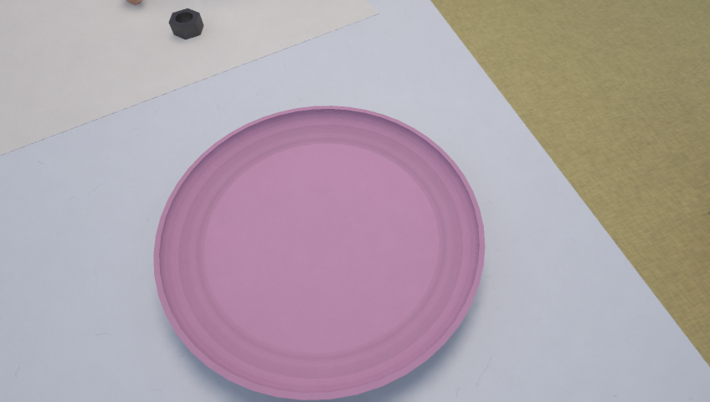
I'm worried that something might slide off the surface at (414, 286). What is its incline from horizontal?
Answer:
0 degrees
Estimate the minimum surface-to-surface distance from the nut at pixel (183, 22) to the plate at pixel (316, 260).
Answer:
14.6 centimetres
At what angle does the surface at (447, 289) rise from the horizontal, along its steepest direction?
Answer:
22 degrees
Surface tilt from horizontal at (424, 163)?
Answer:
24 degrees
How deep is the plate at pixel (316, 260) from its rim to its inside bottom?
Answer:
1.4 centimetres
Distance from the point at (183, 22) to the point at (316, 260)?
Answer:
28.5 centimetres
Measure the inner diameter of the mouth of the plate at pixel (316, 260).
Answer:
19.8 centimetres
